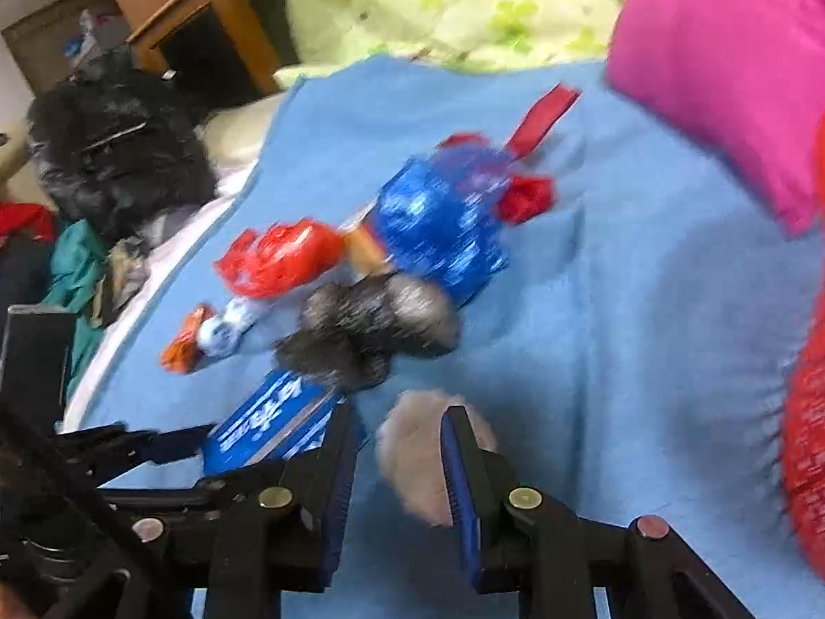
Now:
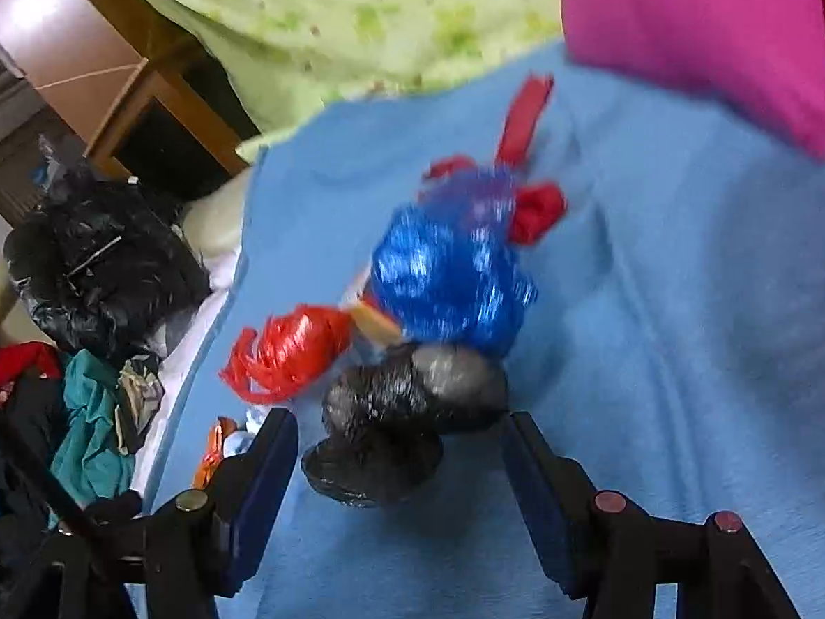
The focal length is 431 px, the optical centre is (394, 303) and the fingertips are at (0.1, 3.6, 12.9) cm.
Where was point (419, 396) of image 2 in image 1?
[384, 314]
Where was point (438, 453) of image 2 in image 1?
[388, 367]
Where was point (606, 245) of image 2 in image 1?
[576, 242]
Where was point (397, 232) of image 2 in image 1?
[405, 176]
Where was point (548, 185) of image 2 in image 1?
[544, 180]
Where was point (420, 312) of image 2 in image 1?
[405, 245]
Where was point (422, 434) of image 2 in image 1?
[379, 347]
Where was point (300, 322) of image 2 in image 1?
[302, 232]
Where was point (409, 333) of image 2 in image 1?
[391, 260]
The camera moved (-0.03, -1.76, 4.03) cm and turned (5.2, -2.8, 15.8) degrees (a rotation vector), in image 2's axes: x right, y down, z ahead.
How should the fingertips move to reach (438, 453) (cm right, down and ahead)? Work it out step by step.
Match in image 1: (388, 367)
Lens distortion: too large to triangulate
Depth ≈ 21.7 cm
Right of the camera ≈ 2.3 cm
Down from the camera ≈ 8.0 cm
From the fingertips = (right, down, depth) − fingertips = (2.3, 8.0, 21.7) − (0.1, 3.6, 12.9) = (2.2, 4.4, 8.8) cm
If I closed now, would that point be between the fingertips? no
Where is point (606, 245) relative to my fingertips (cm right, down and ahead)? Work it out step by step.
Match in image 1: (576, 242)
Lens distortion: too large to triangulate
Depth ≈ 23.5 cm
Right of the camera ≈ 12.8 cm
Down from the camera ≈ -3.5 cm
From the fingertips = (right, down, depth) − fingertips = (12.8, -3.5, 23.5) − (0.1, 3.6, 12.9) = (12.7, -7.1, 10.6) cm
If I closed now, would that point be between the fingertips? no
